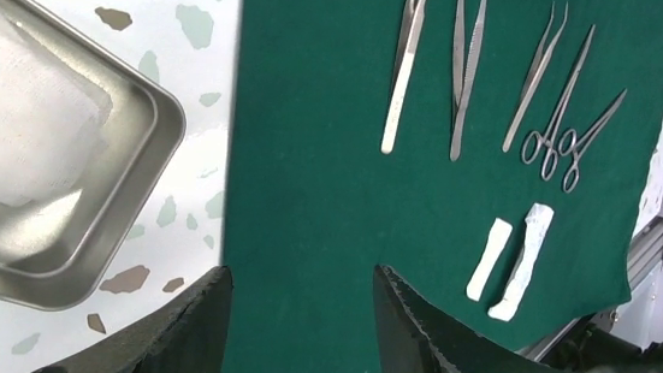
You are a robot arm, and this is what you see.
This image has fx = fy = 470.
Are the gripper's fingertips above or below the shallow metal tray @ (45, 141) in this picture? Below.
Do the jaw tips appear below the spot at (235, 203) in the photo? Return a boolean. True.
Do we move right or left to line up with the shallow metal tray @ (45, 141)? Left.
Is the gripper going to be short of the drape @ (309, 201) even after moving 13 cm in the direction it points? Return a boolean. False
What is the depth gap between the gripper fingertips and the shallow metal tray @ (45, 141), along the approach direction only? Approx. 44 mm.
